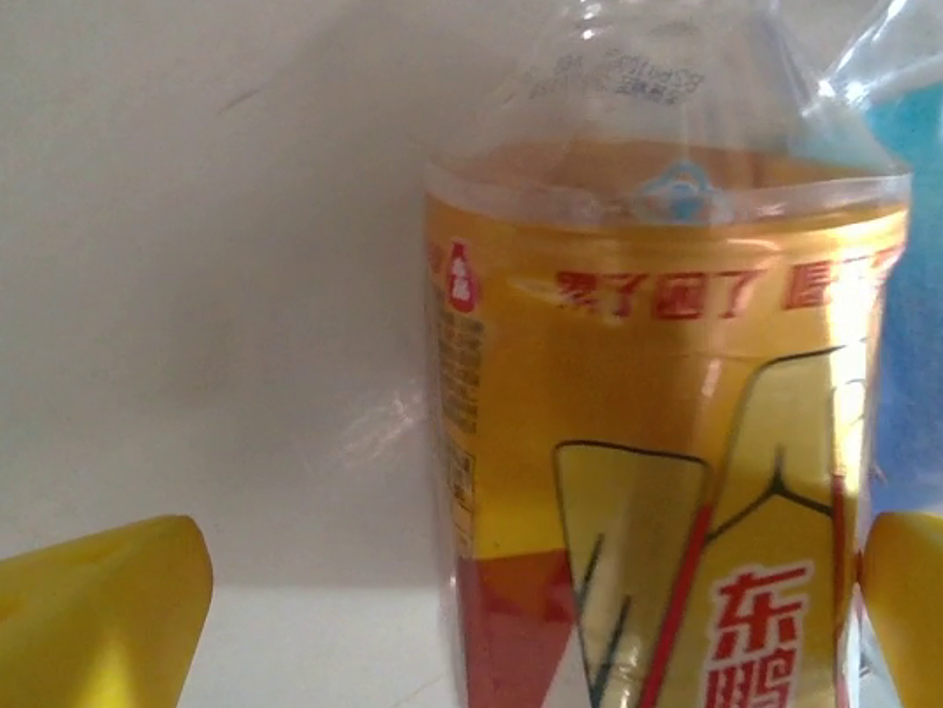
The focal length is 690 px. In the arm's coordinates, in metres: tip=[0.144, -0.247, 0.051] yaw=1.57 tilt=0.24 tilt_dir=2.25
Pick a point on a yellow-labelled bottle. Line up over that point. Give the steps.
Yellow-labelled bottle: at (662, 455)
Going straight down, the gripper lands at: (533, 551)
Gap right in the image ≈ 0.009 m
Gap up in the image ≈ 0.025 m
Image right, in the arm's axes = (cos(yaw), sin(yaw)) = (cos(1.57), sin(1.57)) = (0.001, 1.000)
Image up, in the arm's axes = (-sin(yaw), cos(yaw)) = (-1.000, 0.001)
Move = gap right × image right + gap up × image up = 0.009 × (0.001, 1.000) + 0.025 × (-1.000, 0.001) = (-0.025, 0.009) m
Target = tip + move = (0.144, -0.247) + (-0.025, 0.009) = (0.119, -0.238) m
Distance to move = √((-0.025)² + 0.009²) = 0.027 m
Lined up before moving (within 0.02 m)? 0.027 ≥ 0.02, so no
